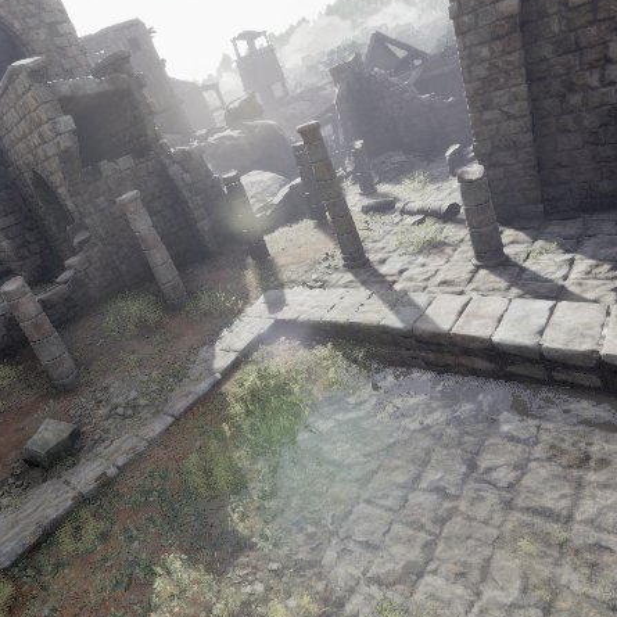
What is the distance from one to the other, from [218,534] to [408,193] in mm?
14366

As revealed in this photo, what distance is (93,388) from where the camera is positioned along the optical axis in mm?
9515

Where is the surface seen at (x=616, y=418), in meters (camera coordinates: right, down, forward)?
(3.87, 1.34, 6.21)

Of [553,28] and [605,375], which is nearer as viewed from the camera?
[605,375]

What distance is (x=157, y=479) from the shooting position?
729cm

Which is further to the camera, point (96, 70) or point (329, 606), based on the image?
point (96, 70)

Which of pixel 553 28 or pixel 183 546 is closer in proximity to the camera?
pixel 183 546

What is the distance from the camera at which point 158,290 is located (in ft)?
42.4

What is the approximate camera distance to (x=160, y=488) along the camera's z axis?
7.08 meters

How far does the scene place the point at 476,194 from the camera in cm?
930

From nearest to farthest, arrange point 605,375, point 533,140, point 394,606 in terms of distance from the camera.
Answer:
point 394,606
point 605,375
point 533,140

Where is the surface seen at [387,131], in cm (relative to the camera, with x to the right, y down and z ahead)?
(402, -923, 2264)

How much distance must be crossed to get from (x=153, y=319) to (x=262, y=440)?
523 cm

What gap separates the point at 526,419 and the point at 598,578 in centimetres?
214

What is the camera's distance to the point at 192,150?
48.5 feet

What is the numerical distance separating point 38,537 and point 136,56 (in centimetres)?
3115

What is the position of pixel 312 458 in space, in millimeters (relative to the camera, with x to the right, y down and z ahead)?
(30, 2263, 7099)

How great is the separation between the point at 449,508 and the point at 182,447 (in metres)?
4.40

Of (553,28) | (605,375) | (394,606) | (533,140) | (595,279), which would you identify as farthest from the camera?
(533,140)

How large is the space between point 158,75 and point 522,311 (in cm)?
3064

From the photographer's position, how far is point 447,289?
9723mm

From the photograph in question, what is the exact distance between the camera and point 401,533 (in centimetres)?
565

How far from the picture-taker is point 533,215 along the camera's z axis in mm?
11567
